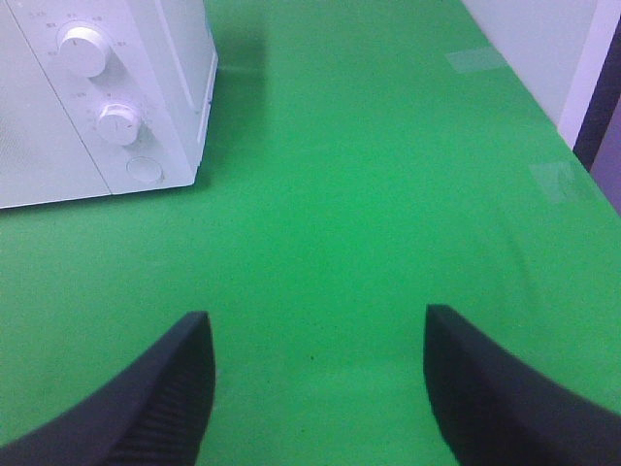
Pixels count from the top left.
Range to the spot at pixel x=337, y=63? Report lengths in m.
0.714 meters

What's the z-distance of the spot at pixel x=429, y=41 from the camera? Report lengths in m.
0.738 meters

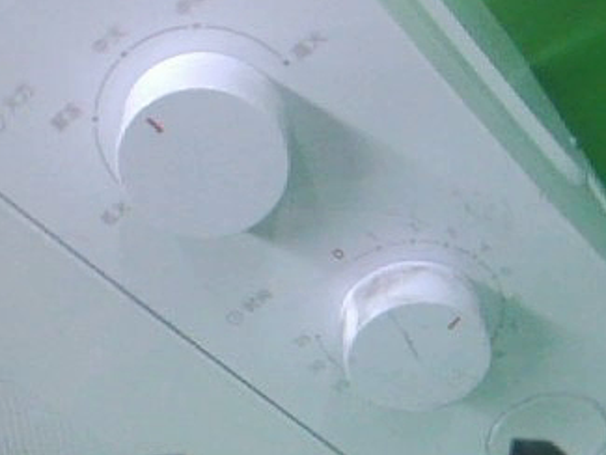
Range to the spot at pixel x=357, y=34? Report lengths in m.
0.199 meters

What's the z-distance of the spot at pixel x=593, y=137 from the camera? Report lengths in m.
0.432 meters

